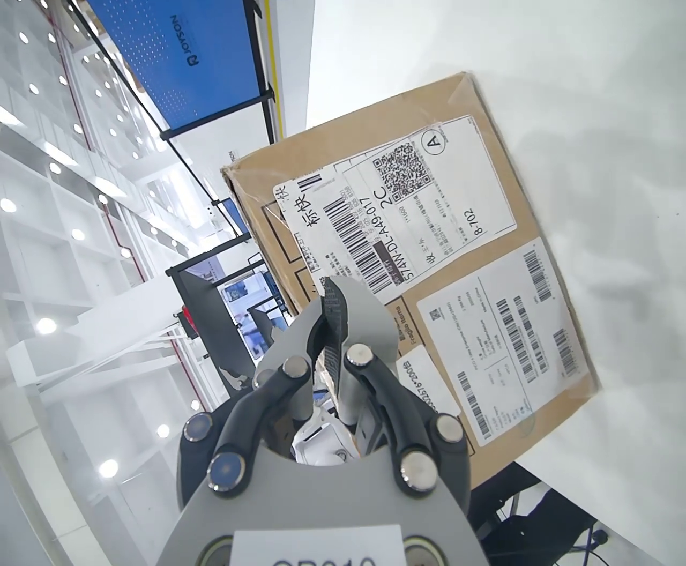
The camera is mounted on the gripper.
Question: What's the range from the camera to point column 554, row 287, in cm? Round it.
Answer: Estimated at 16 cm.

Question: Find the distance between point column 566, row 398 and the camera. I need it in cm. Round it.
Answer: About 16 cm.

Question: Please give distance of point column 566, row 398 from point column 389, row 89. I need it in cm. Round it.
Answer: I get 27 cm.

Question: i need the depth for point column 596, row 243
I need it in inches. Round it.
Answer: Its depth is about 5 in.

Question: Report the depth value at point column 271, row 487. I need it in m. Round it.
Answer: Maybe 0.06 m.

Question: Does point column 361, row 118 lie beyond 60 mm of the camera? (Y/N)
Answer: Y

